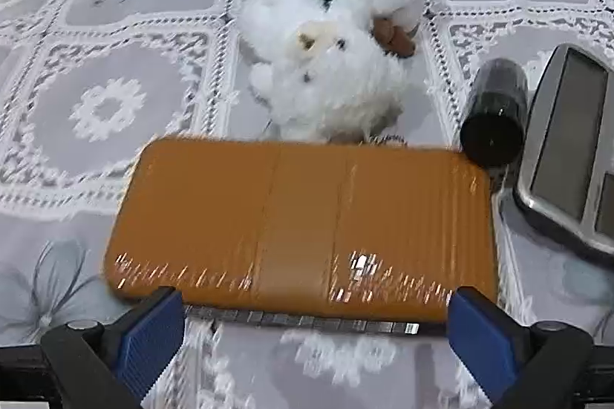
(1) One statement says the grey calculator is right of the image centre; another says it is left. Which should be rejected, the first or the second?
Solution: the second
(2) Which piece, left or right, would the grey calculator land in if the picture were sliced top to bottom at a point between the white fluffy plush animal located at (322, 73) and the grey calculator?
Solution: right
